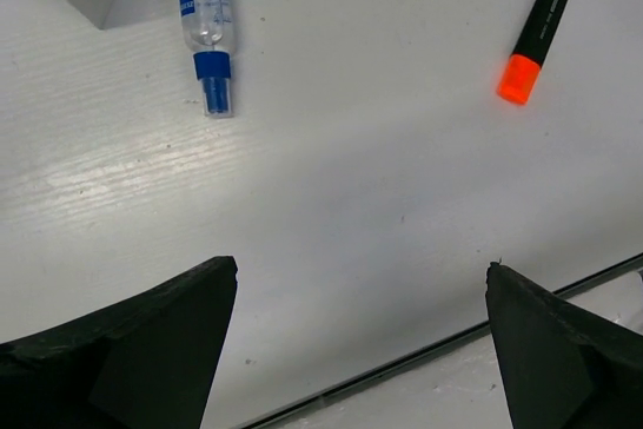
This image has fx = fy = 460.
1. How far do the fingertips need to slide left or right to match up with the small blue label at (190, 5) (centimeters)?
11.3 cm left.
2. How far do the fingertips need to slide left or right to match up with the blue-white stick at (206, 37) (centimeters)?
10.4 cm left.
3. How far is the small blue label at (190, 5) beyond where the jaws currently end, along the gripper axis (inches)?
About 8.0 in.
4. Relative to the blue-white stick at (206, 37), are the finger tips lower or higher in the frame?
Lower.
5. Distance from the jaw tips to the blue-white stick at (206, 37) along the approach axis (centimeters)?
About 19.3 cm.
